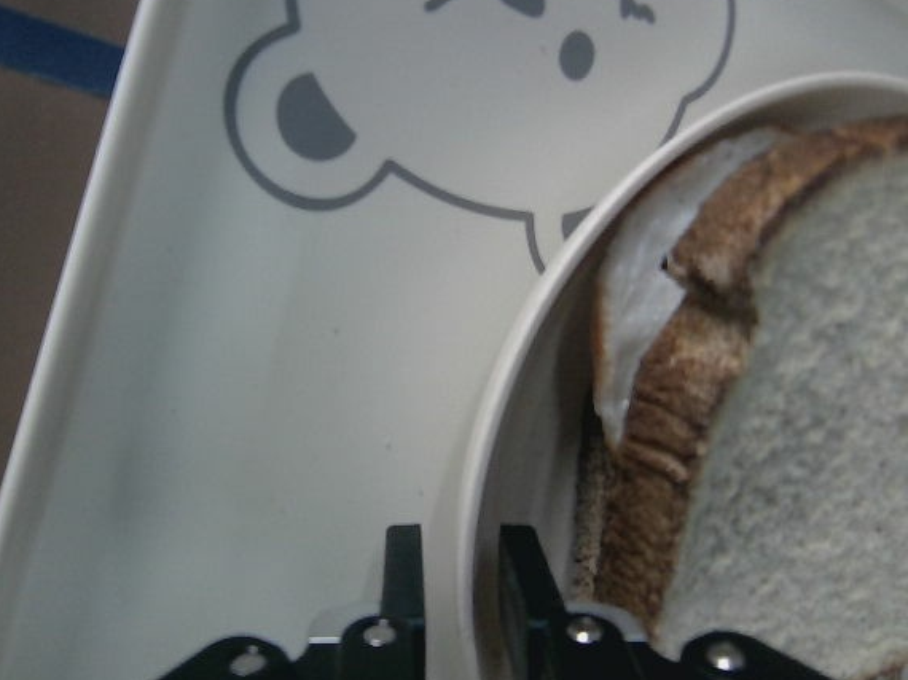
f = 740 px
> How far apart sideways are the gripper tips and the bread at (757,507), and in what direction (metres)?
Looks like 0.056 metres to the right.
